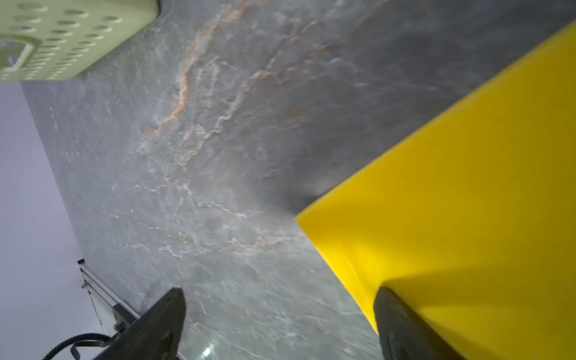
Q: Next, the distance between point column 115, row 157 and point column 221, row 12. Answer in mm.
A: 200
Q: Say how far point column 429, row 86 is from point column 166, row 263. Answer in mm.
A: 251
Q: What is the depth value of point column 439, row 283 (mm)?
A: 83
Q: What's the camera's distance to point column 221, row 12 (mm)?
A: 104
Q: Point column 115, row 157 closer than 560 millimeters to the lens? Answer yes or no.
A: Yes
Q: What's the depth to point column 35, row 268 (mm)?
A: 462
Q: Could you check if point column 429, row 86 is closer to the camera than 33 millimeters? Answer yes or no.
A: No
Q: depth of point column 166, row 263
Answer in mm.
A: 224
